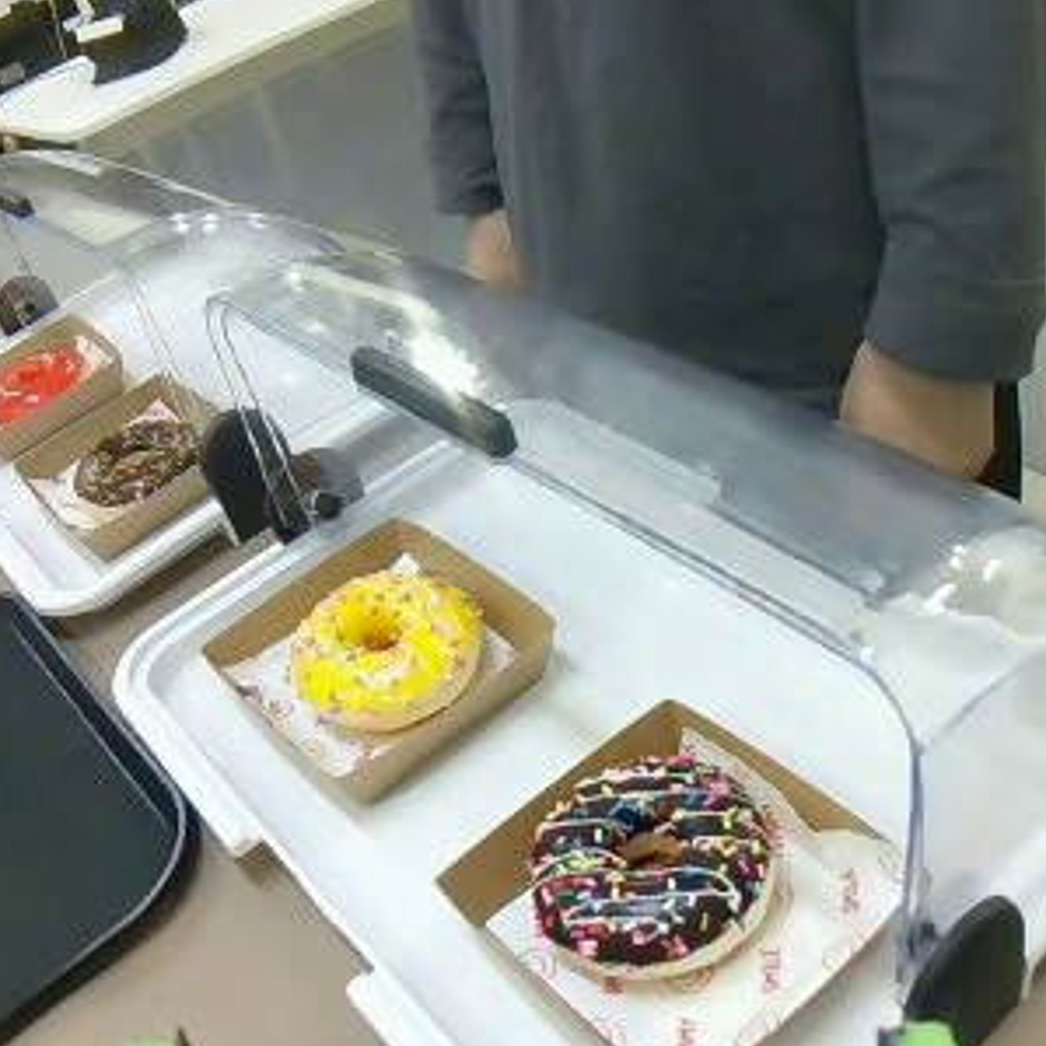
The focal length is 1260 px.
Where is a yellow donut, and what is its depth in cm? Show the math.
Pixel: (390, 645)
Edges: (295, 652), (481, 652)
Span in pixels = 481 - 295 = 186 px
Physical span ≈ 9.1 cm
Depth = focal length × physical span / span in pixels = 1260 × 9.1 / 186 = 61.6 cm
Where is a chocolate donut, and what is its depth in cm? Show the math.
Pixel: (652, 862)
Edges: (533, 865), (771, 865)
Span in pixels = 771 - 533 = 238 px
Physical span ≈ 8.8 cm
Depth = focal length × physical span / span in pixels = 1260 × 8.8 / 238 = 46.6 cm
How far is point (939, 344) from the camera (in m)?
0.547
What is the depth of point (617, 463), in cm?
37.1
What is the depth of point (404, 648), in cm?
58.0
